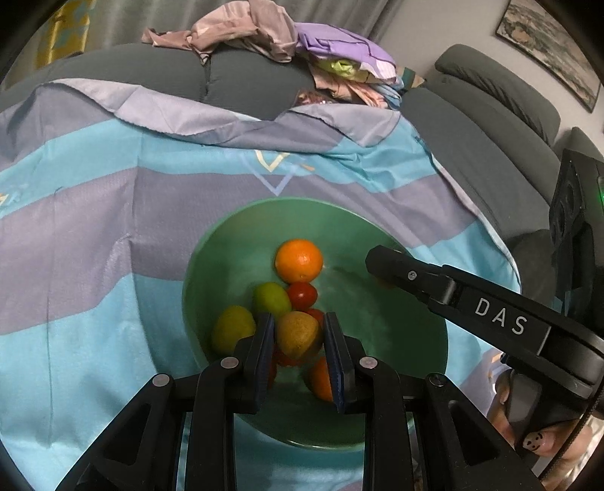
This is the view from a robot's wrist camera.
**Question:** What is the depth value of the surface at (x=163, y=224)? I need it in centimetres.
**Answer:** about 20.4 centimetres

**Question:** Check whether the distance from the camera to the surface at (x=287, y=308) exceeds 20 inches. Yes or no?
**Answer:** no

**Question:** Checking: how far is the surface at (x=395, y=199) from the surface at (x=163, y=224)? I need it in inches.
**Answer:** about 18.4 inches

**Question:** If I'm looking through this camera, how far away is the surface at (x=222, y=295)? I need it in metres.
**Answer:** about 0.185 metres

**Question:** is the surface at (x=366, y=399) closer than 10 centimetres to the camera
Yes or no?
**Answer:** yes

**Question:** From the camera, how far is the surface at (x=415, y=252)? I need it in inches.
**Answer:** about 14.9 inches

